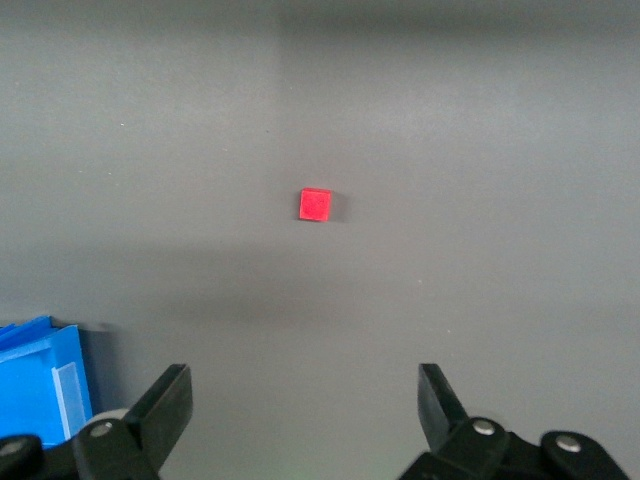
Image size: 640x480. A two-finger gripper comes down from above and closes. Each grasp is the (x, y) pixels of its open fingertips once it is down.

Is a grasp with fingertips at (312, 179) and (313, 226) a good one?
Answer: Yes

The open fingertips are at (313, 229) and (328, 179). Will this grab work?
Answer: Yes

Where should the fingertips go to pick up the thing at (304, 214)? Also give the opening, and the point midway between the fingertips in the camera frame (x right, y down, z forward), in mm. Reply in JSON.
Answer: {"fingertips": [[295, 202], [337, 205]], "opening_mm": 57, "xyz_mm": [-9, -50, 518]}

